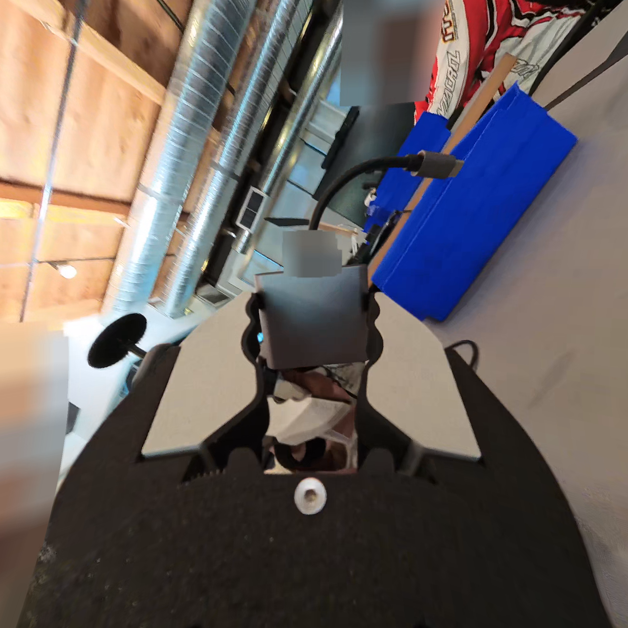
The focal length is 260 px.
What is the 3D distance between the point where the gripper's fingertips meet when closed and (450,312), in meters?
0.299

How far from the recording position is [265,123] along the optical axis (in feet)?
13.451

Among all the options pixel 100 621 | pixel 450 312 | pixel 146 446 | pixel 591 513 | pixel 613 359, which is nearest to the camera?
pixel 100 621

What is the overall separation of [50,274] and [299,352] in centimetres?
377.2

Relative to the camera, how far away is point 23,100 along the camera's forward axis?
6.202 feet

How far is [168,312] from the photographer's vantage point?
3.805 meters

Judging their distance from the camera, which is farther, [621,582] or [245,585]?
[621,582]

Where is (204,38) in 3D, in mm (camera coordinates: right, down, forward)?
(-917, -2311, 2207)

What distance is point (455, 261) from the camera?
35.4 cm

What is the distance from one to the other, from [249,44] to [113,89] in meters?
1.781

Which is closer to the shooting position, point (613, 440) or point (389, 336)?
point (389, 336)

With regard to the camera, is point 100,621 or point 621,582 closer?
point 100,621

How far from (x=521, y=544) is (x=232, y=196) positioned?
4.025 meters

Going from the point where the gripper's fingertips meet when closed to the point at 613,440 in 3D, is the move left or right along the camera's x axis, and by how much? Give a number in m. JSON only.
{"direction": "right", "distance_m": 0.150}

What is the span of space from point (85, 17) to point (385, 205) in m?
2.880

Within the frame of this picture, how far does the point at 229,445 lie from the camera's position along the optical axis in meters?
0.066

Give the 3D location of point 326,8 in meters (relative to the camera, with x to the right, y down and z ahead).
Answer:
(0.178, -4.315, 3.727)

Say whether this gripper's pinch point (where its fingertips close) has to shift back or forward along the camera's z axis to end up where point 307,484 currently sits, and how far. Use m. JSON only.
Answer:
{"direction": "back", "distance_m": 0.092}

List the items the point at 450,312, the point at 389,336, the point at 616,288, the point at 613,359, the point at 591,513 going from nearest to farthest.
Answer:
the point at 389,336
the point at 591,513
the point at 613,359
the point at 616,288
the point at 450,312

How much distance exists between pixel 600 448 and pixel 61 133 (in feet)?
11.292

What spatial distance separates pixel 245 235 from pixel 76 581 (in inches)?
199.59

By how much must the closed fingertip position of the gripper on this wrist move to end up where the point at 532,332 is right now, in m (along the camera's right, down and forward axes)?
(0.181, 0.025, 0.075)

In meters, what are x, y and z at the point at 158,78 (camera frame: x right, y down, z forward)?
(-1.556, -2.365, 2.641)

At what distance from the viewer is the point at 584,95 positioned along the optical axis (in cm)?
36.6

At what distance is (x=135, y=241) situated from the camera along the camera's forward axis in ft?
9.156

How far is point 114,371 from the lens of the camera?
2.959 m

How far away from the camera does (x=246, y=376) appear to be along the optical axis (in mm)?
79
